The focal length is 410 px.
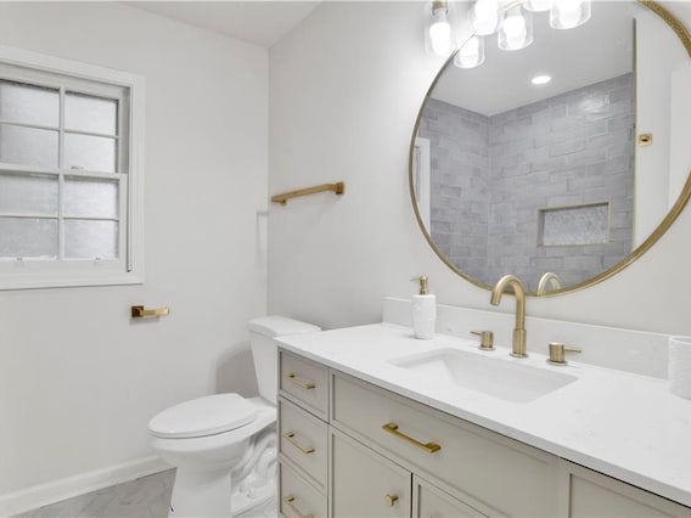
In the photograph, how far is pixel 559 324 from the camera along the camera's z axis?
118 cm

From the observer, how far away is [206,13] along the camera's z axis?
2.19 meters

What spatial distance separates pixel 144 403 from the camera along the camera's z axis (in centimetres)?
217

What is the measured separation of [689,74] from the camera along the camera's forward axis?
985 millimetres

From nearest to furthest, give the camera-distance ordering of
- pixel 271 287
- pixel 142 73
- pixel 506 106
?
pixel 506 106
pixel 142 73
pixel 271 287

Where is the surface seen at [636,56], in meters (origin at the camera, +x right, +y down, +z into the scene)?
(0.75, -0.52, 1.07)

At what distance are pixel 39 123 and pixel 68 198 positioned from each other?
380 mm

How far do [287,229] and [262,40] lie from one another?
1.19 meters

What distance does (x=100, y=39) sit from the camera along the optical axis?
6.69ft

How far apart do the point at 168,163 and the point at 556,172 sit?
193 cm

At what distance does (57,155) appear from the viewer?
1980 millimetres

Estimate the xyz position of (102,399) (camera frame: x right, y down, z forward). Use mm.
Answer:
(-1260, 729, 2062)

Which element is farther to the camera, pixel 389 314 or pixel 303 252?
pixel 303 252

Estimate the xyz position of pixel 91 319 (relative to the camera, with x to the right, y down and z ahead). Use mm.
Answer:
(-1301, 309, 2035)

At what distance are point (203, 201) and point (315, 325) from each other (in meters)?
0.99

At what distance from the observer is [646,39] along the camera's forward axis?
3.47ft

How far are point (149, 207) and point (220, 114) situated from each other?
0.71 meters

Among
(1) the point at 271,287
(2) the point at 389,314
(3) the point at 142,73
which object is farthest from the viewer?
(1) the point at 271,287

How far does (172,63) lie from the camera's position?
2.25 metres

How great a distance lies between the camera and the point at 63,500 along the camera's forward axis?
1920mm

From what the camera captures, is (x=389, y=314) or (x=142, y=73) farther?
(x=142, y=73)

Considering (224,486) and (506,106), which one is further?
(224,486)

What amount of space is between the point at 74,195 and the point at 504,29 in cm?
207
